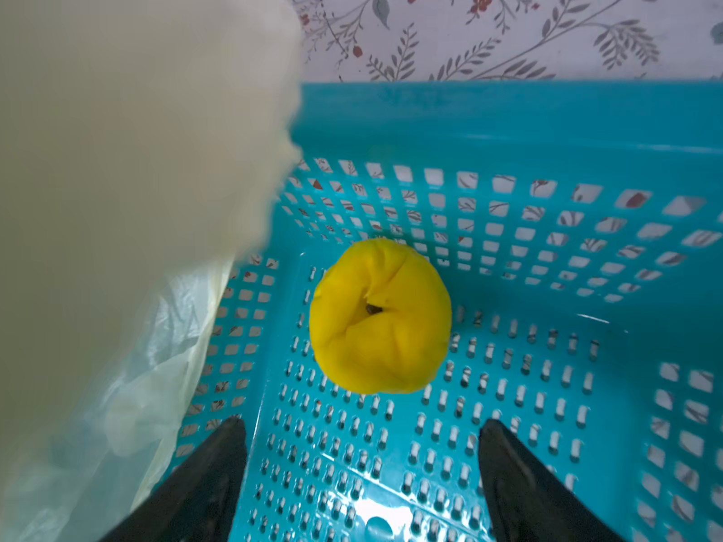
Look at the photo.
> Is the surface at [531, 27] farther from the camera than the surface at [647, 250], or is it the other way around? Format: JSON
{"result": "surface at [531, 27]"}
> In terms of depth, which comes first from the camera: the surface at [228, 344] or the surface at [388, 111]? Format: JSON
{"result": "surface at [388, 111]"}
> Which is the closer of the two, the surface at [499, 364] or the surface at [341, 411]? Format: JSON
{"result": "surface at [499, 364]"}
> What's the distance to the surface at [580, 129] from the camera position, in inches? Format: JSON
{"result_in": 2.7}
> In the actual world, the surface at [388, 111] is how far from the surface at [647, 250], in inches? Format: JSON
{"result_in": 3.6}
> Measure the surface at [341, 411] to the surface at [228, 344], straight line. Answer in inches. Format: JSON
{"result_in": 3.1}
